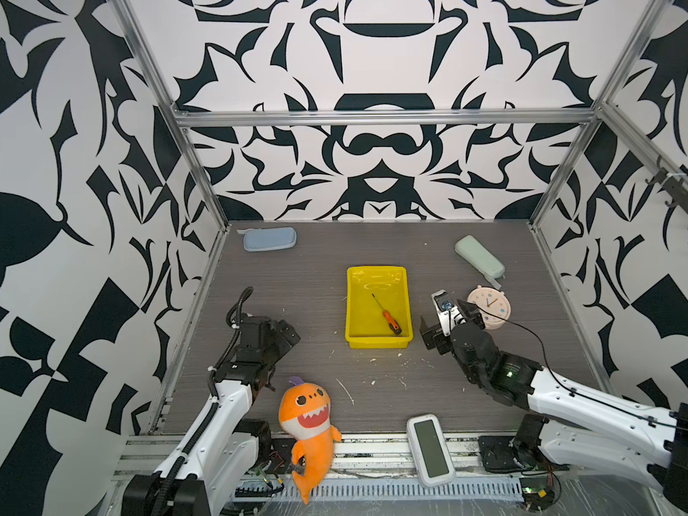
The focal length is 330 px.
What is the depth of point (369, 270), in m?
1.038
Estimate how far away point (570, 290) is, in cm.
109.0
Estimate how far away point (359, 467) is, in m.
0.743
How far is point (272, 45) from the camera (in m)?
0.821
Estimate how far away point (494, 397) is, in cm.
58.4
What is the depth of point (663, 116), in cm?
75.0
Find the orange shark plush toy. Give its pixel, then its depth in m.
(304, 408), 0.745 m
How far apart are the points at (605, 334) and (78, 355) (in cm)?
125.5
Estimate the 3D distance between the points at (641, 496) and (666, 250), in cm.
53.4
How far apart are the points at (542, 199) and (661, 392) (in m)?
0.683
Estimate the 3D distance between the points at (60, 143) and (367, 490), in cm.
91.9
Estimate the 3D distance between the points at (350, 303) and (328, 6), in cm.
73.3
